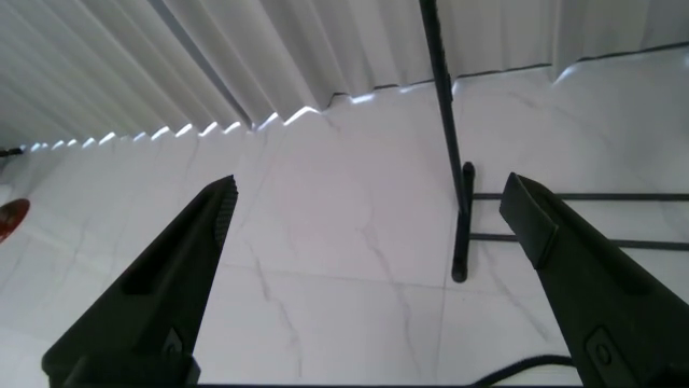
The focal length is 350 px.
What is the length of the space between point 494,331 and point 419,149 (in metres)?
0.673

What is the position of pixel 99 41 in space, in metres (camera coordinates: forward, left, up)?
(1.515, 1.068, 0.686)

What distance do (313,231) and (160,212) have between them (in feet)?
2.661

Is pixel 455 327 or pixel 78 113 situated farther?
pixel 78 113

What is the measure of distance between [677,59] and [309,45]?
1274mm

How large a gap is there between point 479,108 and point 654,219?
64.0cm

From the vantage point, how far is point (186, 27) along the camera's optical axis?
4.434 feet

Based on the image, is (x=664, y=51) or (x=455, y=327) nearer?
(x=455, y=327)

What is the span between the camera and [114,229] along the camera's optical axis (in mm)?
1646

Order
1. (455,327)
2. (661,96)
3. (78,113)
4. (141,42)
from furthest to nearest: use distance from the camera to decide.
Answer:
(78,113) → (141,42) → (661,96) → (455,327)

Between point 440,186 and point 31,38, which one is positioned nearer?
point 440,186

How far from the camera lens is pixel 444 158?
1.228 m

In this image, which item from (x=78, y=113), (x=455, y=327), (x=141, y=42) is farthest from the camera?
(x=78, y=113)

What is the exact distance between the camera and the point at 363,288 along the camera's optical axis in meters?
1.054

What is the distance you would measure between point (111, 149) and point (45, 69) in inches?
20.79

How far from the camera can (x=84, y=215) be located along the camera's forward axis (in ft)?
5.938

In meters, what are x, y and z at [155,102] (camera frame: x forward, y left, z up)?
(1.789, 0.965, 0.487)

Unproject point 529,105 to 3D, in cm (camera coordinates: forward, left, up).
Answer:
(123.5, -66.5, 32.8)

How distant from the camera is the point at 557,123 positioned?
1.151 metres

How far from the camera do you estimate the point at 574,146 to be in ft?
3.554

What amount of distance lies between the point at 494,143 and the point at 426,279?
21.30 inches

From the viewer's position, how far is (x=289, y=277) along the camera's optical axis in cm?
116.2

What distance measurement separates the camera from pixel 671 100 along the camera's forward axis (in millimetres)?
1052
